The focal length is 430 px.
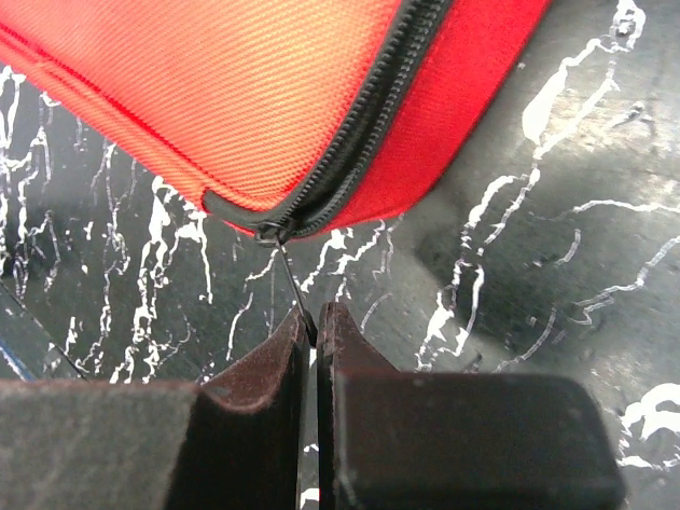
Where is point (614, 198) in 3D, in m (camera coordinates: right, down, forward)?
(0.104, -0.021, 0.158)

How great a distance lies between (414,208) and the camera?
0.648ft

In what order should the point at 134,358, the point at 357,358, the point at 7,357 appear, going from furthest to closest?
1. the point at 7,357
2. the point at 134,358
3. the point at 357,358

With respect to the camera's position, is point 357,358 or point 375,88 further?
point 375,88

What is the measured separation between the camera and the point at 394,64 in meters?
0.119

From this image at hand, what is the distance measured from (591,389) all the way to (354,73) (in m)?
0.155

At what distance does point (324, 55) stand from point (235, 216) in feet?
0.213

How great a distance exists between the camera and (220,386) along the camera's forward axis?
0.073 metres

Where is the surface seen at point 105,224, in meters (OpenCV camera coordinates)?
(-0.177, -0.023, 0.319)

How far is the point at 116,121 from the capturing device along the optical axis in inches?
6.50

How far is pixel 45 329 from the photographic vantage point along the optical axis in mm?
391

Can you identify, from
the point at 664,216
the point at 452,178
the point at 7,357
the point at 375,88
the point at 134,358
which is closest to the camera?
the point at 375,88

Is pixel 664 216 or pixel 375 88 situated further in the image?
pixel 664 216

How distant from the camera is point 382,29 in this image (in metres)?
0.115

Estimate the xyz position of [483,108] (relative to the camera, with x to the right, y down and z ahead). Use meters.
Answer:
(0.058, -0.059, 0.172)

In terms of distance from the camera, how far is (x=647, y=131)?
0.150 meters

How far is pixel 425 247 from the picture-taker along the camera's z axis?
19.8cm

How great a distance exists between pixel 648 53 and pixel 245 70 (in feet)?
0.457

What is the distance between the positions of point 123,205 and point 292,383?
26.3 centimetres

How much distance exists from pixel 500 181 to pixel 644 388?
0.324 feet

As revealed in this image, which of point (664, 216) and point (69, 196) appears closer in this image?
point (664, 216)

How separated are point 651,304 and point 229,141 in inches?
6.61

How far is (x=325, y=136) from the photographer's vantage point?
13.2 cm
